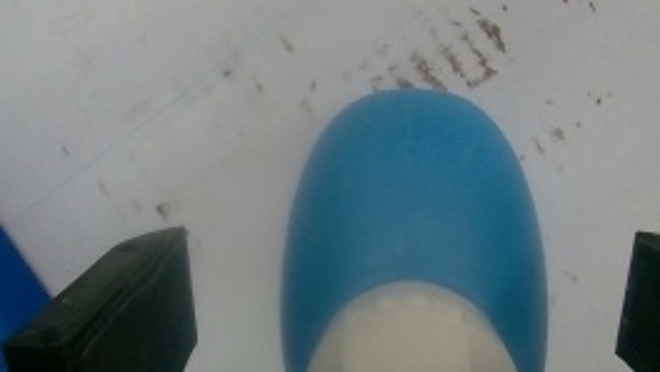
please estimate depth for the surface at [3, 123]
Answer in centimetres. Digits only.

28.5

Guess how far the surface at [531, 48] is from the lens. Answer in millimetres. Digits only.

246

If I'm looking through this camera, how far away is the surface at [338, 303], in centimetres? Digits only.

8.8

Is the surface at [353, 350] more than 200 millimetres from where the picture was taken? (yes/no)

No.

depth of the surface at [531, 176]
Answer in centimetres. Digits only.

25.2

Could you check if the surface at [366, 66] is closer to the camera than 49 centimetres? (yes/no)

Yes.

